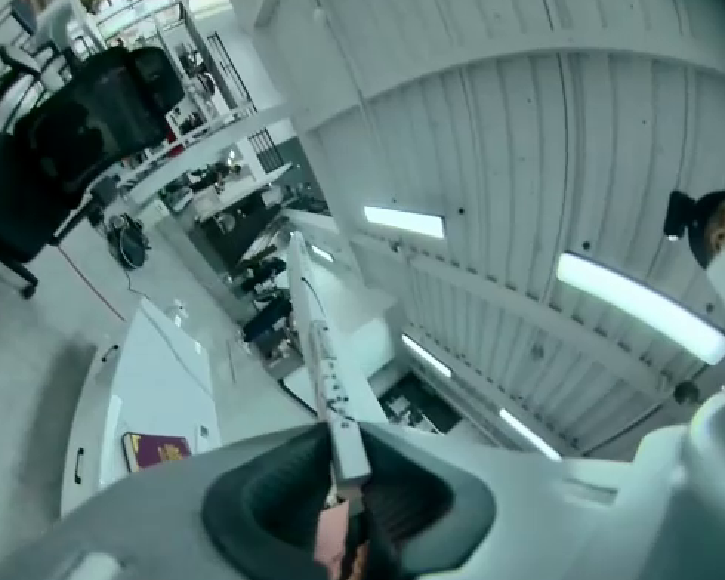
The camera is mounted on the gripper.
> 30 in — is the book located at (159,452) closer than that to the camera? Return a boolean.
true
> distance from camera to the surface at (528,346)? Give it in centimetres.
The camera is 232.3 cm from the surface at (528,346).
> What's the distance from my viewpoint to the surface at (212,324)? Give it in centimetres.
It's about 258.2 cm away.
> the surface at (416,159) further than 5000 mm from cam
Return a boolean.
false
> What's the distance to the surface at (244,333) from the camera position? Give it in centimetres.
That's 340.9 cm.
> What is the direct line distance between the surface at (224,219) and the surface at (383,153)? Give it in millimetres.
approx 3781 mm
